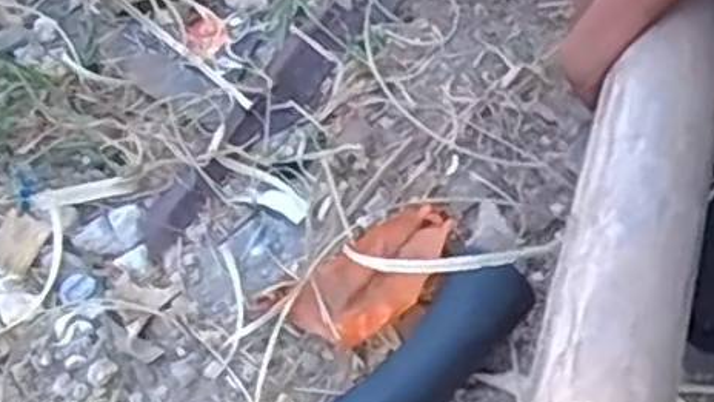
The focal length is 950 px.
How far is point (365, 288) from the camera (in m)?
0.391
